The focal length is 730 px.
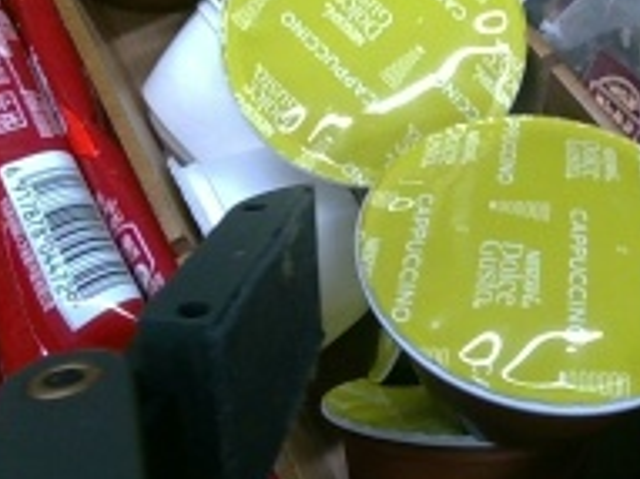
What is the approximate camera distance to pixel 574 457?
11.3cm

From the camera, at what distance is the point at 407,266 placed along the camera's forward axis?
85 millimetres

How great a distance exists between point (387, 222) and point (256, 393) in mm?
26

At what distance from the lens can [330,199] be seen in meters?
0.139

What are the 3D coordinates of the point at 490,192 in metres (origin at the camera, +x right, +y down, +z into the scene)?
(0.021, -0.006, 0.088)

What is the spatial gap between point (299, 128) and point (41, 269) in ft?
0.150

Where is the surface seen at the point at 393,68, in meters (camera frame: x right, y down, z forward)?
(0.013, -0.029, 0.124)

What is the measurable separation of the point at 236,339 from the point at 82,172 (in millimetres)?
77

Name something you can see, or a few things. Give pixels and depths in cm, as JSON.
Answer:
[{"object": "lime-green foil lid", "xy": [547, 259], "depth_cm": 8.2}]

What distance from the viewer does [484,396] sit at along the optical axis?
7.5 centimetres

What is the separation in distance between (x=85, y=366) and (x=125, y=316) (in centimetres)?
5.0

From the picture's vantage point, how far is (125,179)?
133 millimetres

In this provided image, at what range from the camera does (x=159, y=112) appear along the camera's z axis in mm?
165

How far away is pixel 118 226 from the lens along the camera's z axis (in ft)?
0.423

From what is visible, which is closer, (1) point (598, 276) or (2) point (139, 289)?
(1) point (598, 276)

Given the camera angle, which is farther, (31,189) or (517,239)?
(31,189)

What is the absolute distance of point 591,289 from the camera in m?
0.079

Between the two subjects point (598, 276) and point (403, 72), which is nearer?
point (598, 276)
